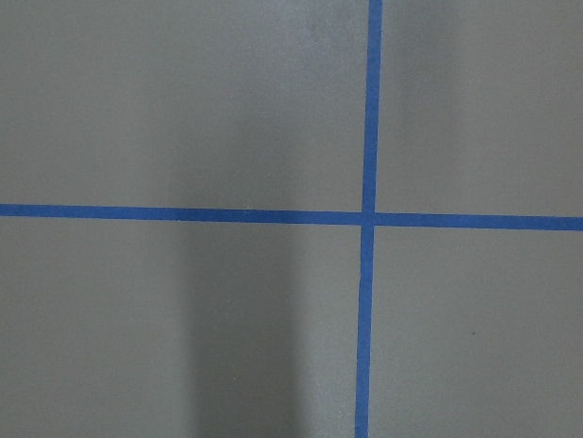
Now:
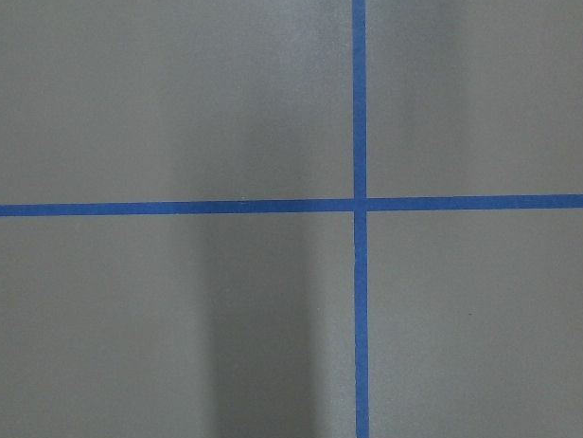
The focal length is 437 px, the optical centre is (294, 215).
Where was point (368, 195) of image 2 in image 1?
[377, 210]
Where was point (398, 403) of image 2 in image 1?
[398, 420]
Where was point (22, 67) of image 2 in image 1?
[17, 59]
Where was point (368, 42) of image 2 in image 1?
[383, 53]
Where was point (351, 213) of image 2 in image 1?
[359, 227]
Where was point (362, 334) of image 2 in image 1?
[365, 349]
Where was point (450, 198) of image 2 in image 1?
[458, 216]
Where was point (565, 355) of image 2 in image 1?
[565, 377]
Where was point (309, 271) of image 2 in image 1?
[314, 284]
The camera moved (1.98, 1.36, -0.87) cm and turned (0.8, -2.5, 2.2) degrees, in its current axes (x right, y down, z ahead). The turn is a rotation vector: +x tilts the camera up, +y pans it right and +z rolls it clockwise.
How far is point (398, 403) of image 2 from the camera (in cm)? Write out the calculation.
Same point in image 1: (398, 420)
Lens distortion: small
Without the rotation = (398, 420) rotated by (-0.8, 2.5, -2.2) degrees = (427, 425)
Shift in x = 427 - 398 = 29 px
Pixels from centre = 427 - 294 = 133 px
Depth = (focal length * move right - pixels from centre * move ahead) / shift = (437 * 1.98 - 133 * (-0.87)) / 29 = (865.26 - (-115.71)) / 29 = 980.97 / 29 = 33.8 cm
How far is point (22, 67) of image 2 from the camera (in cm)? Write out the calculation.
Same point in image 1: (17, 59)
Lens distortion: small
Without the rotation = (17, 59) rotated by (-0.8, 2.5, -2.2) degrees = (39, 80)
Shift in x = 39 - 22 = 17 px
Pixels from centre = 39 - 294 = -255 px
Depth = (focal length * move right - pixels from centre * move ahead) / shift = (437 * 1.98 - (-255) * (-0.87)) / 17 = (865.26 - 221.85) / 17 = 643.41 / 17 = 37.8 cm
